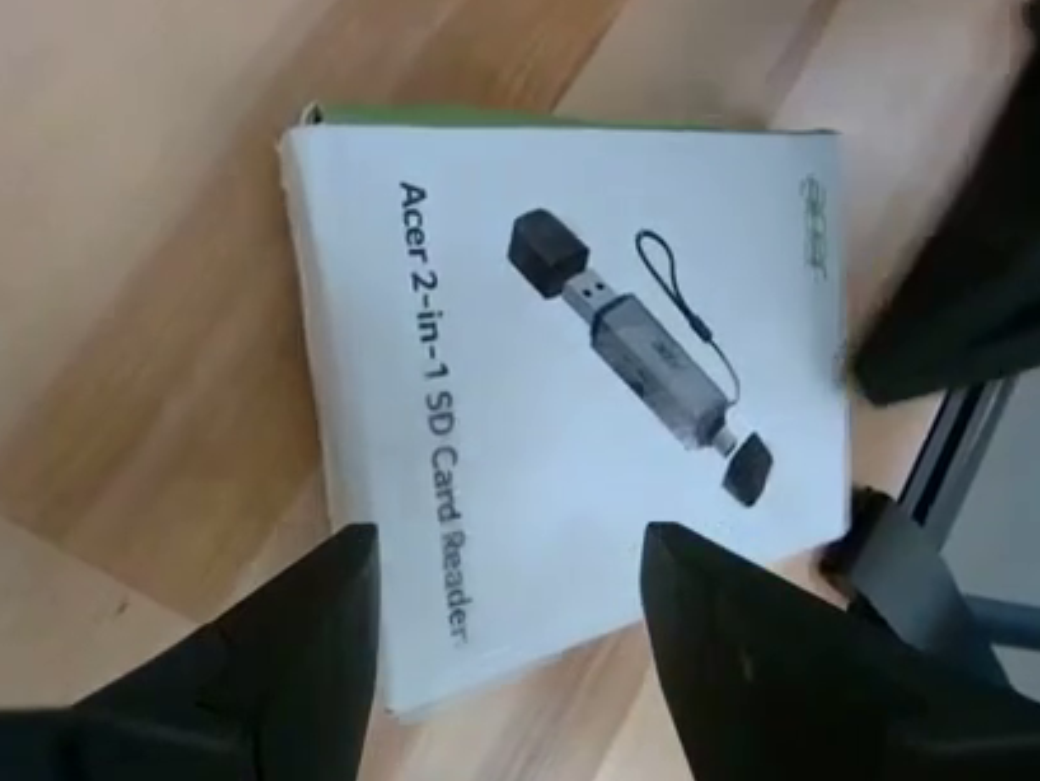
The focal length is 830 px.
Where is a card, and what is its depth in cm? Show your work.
Pixel: (593, 385)
Opposite edges: (558, 123), (579, 641)
Size in the image = √((579 − 558)² + (641 − 123)²) = 518 px
Real size ≈ 8.2 cm
Distance = focal length × real size / size in the image = 830 × 8.2 / 518 = 13.1 cm
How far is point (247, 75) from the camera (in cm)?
11.6
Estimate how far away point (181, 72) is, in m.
0.111
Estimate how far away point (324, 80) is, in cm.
12.2
